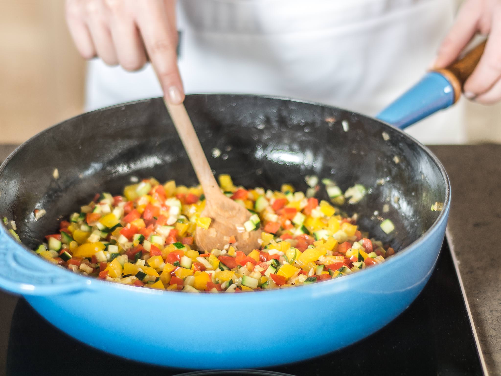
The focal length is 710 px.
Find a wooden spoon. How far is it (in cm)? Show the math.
Pixel: (215, 198)
Edge pixels: (167, 102), (245, 252)
Size in the image = √((245 − 167)² + (252 − 102)²) = 169 px
True size ≈ 14.0 cm
Distance from the camera = focal length × true size / size in the image = 710 × 14.0 / 169 = 58.8 cm
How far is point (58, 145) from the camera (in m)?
0.598
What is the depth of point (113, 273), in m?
0.525
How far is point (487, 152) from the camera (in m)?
0.715
